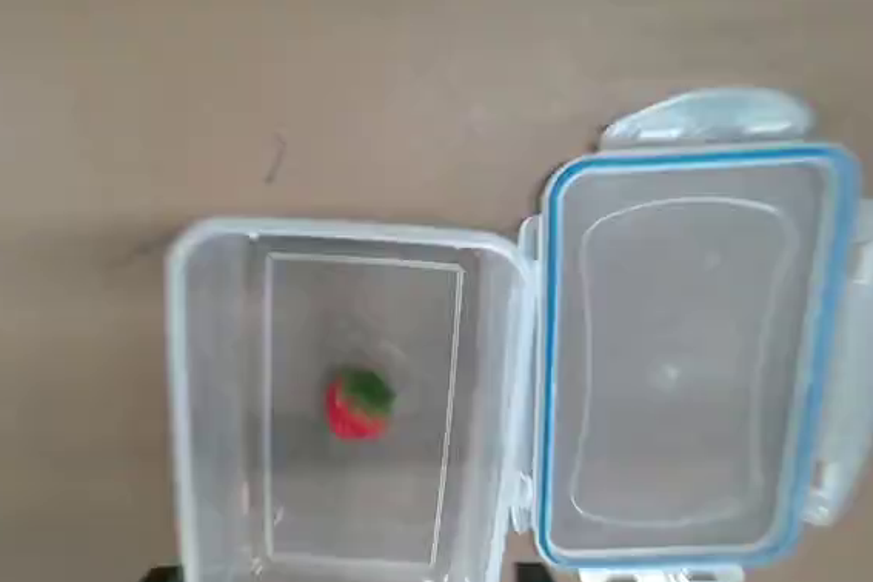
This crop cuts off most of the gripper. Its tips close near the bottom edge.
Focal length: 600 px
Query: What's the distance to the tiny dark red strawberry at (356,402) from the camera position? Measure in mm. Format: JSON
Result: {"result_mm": 279}
